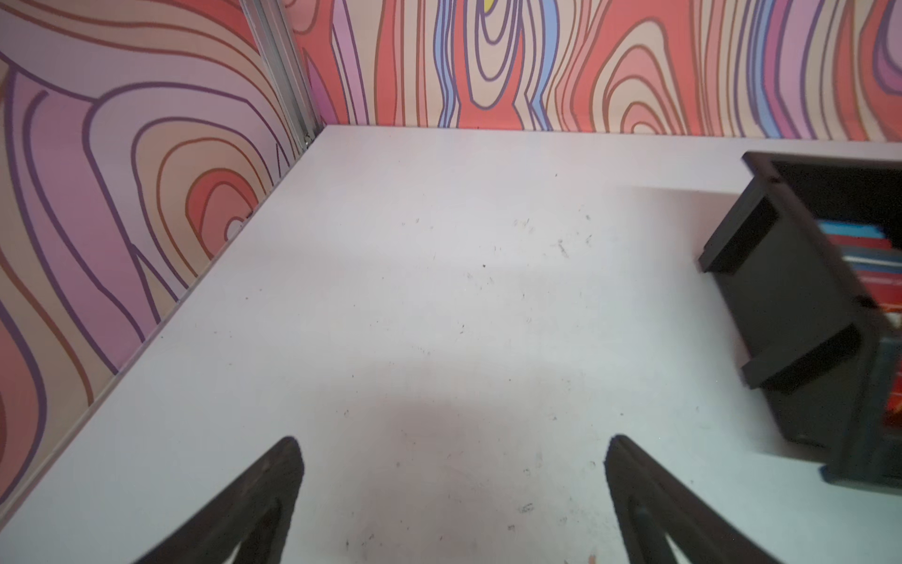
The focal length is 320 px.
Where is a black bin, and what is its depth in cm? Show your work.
Location: (780, 302)
Edge pixels: (800, 155), (800, 443)
Span in pixels = 443 - 155 = 288 px
Real span ~ 17.1 cm
Depth = focal length * real span / span in pixels = 320 * 17.1 / 288 = 19.0 cm
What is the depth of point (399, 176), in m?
0.364
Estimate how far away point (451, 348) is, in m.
0.221
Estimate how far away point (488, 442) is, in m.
0.182
